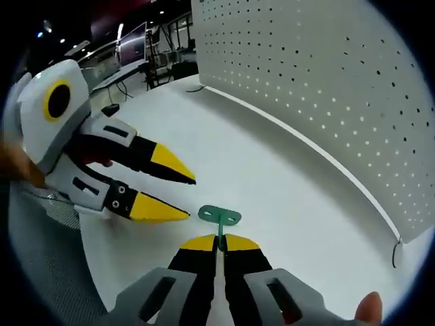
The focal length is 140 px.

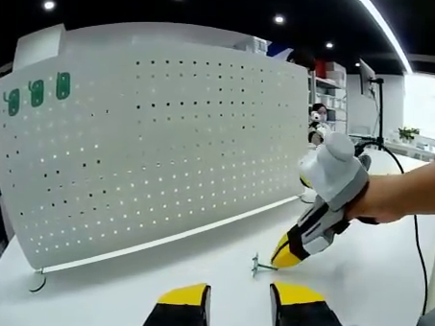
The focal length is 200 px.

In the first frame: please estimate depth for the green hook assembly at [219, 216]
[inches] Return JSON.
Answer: {"estimate_in": 5.6}
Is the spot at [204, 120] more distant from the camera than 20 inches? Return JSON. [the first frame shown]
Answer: {"estimate": false}
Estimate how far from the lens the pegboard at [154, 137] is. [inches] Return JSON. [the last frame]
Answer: {"estimate_in": 13.1}
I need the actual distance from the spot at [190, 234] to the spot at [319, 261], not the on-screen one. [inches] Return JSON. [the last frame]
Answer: {"estimate_in": 10.0}
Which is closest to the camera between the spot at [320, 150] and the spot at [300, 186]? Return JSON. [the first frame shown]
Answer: {"estimate": "spot at [300, 186]"}
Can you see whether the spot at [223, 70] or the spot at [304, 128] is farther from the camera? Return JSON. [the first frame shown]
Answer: {"estimate": "spot at [223, 70]"}
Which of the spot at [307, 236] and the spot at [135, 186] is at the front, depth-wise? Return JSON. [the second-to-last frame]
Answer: {"estimate": "spot at [307, 236]"}
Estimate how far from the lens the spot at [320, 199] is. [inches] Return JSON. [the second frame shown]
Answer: {"estimate_in": 10.3}
